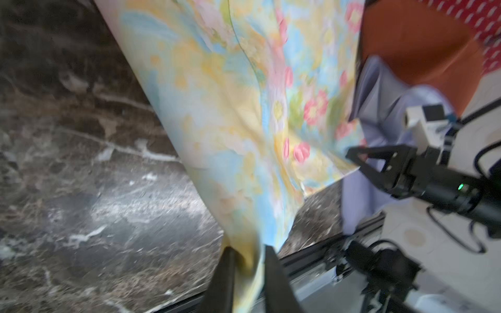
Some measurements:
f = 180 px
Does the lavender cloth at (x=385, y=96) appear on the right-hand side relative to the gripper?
yes
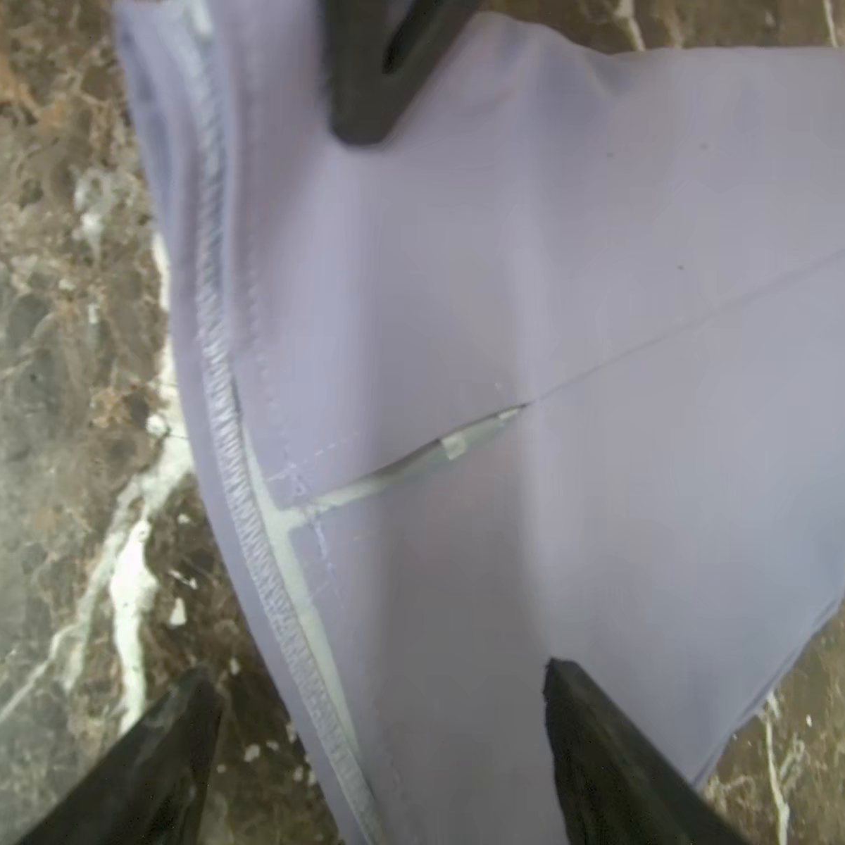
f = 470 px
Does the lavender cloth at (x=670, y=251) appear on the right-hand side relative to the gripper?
yes
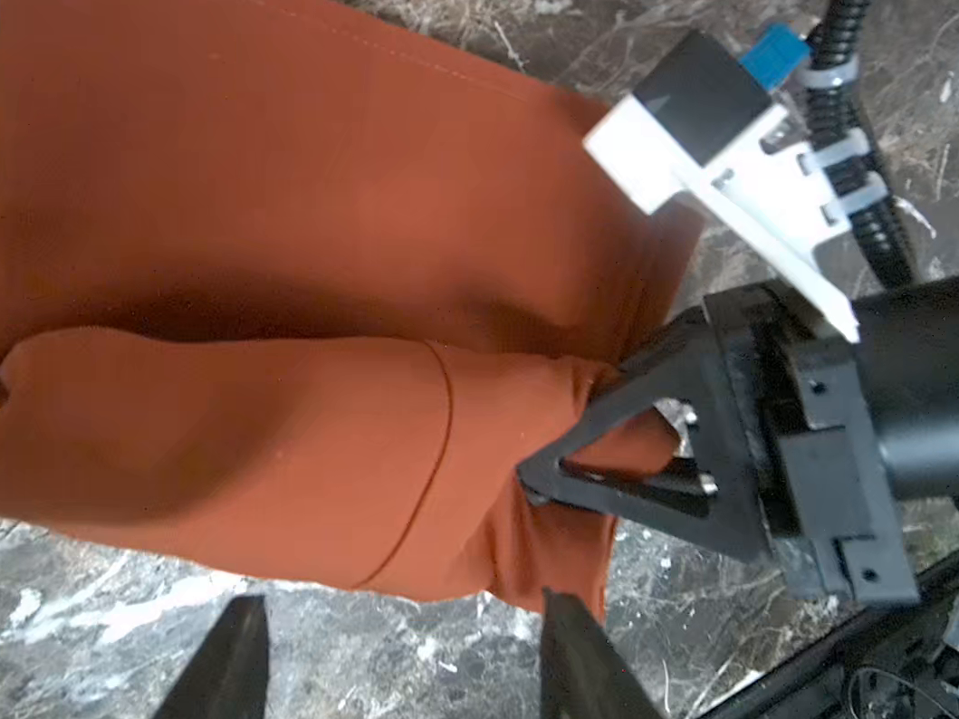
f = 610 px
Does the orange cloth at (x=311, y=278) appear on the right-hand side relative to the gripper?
no
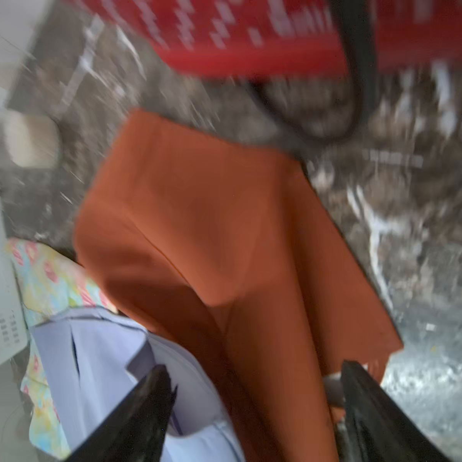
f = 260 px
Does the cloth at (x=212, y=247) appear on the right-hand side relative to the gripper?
no
